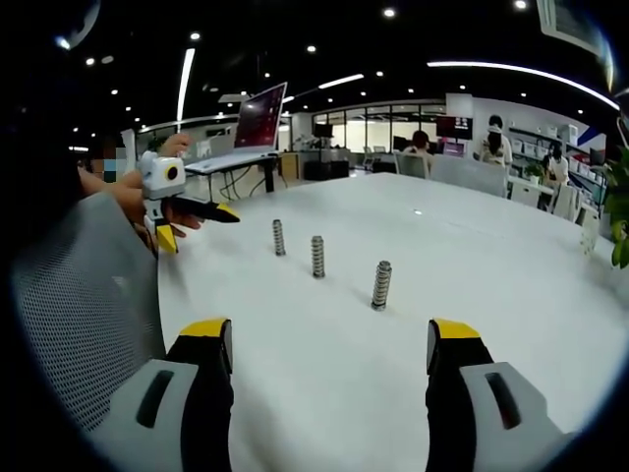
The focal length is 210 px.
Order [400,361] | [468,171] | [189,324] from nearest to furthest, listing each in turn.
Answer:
[400,361] → [189,324] → [468,171]

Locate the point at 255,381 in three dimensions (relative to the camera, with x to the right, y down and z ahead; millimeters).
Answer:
(-57, 123, 136)

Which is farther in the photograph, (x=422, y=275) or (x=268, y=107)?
(x=268, y=107)

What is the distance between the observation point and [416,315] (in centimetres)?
20.0

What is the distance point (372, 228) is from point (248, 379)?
361mm

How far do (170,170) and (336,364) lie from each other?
1.164ft

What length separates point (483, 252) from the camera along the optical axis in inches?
12.18

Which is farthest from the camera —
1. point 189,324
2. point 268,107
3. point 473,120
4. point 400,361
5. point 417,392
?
point 473,120

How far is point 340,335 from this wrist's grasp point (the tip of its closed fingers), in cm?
7.1

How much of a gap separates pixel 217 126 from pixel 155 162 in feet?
19.576

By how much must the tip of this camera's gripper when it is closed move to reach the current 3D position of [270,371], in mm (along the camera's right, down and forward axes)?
(-49, 56, 22)

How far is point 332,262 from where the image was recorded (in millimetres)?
312

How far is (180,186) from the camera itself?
0.289 m

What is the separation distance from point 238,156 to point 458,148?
3.912m

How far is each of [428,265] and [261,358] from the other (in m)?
0.259

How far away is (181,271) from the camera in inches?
11.26

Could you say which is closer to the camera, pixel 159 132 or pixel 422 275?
pixel 422 275

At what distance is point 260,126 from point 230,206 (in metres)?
0.296

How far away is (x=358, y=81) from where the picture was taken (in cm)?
402.3

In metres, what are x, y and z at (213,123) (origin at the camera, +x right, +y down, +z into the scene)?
(-3.033, -3.061, 4.668)

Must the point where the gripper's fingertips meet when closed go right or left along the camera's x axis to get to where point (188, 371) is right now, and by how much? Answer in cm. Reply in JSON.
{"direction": "left", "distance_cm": 4.7}

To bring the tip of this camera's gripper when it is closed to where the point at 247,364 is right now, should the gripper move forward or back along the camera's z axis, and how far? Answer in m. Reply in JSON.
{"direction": "forward", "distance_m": 0.026}

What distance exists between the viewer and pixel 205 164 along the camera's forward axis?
59.0cm

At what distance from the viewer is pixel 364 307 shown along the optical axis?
22.1 cm

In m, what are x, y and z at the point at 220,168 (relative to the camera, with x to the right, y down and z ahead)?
(-0.280, -0.177, 0.506)

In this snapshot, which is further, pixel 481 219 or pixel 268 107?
pixel 268 107

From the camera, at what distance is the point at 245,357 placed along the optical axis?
15.8cm
